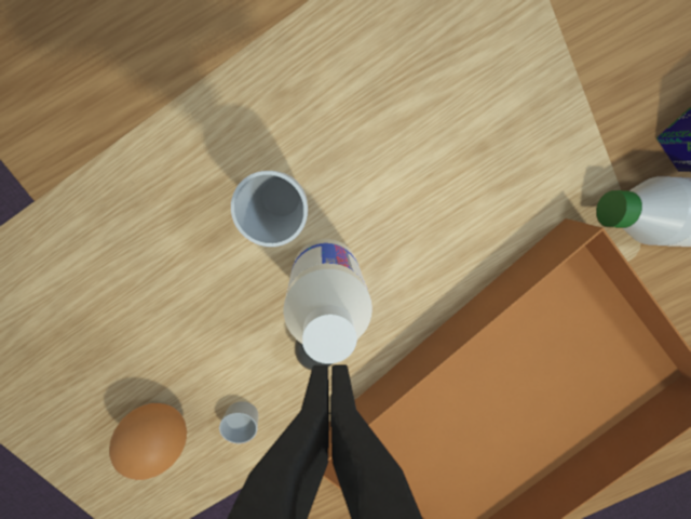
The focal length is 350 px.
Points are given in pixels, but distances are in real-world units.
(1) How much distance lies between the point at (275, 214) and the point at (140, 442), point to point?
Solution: Around 21.5 centimeters.
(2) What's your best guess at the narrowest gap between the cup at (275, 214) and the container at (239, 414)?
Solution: Around 18.1 centimeters.
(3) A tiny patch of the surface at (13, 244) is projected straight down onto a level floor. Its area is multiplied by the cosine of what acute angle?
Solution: Around 0 deg.
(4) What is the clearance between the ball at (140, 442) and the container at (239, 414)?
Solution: Around 2.8 centimeters.
